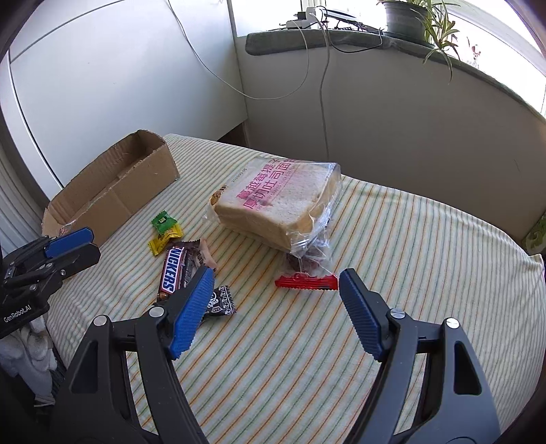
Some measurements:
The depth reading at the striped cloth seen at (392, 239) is 191 mm.
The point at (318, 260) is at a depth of 161 mm.
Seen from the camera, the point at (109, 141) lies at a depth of 330 mm.
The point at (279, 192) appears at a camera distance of 177 mm.
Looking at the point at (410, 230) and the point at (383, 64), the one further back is the point at (383, 64).
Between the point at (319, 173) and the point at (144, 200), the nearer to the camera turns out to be the point at (319, 173).
